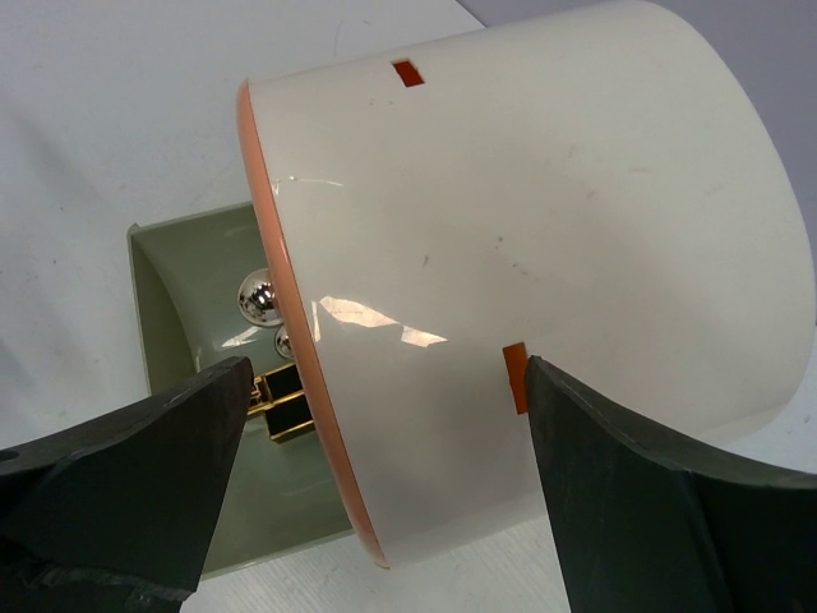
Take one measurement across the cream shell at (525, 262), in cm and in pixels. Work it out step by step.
Physical size ≈ 16.4 cm
Edges: (291, 332), (789, 185)
Size in the image = √((789 - 291)² + (332 - 185)²) = 519 px
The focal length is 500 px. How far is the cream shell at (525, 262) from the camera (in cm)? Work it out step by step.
Depth = focal length · physical size / size in the image = 500 · 16.4 / 519 = 15.8 cm
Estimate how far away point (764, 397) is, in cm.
16.6
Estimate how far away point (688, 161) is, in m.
0.158
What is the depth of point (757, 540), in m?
0.053
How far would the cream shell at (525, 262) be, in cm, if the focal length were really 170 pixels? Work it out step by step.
Depth = focal length · physical size / size in the image = 170 · 16.4 / 519 = 5.4 cm
